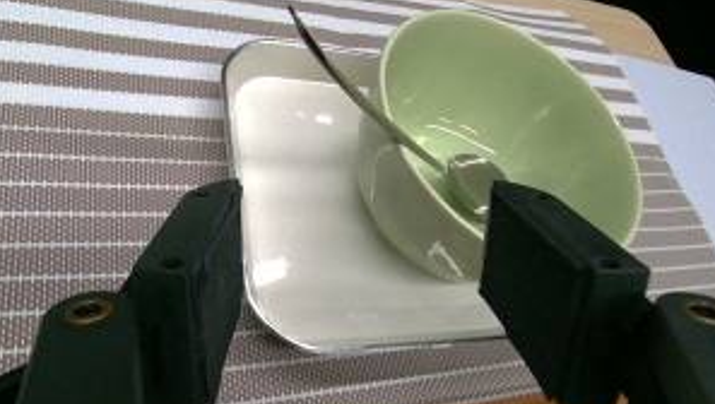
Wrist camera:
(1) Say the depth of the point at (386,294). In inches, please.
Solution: The depth is 8.8 inches.
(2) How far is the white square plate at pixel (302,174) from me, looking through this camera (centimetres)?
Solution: 23.7 centimetres.
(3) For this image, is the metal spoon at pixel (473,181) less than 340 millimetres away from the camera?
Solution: Yes.
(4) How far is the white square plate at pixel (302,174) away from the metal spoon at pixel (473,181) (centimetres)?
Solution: Somewhere around 8.1 centimetres.
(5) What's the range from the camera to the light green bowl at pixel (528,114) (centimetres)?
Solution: The camera is 25.8 centimetres from the light green bowl at pixel (528,114).
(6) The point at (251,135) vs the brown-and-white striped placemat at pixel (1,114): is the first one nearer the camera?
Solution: No.
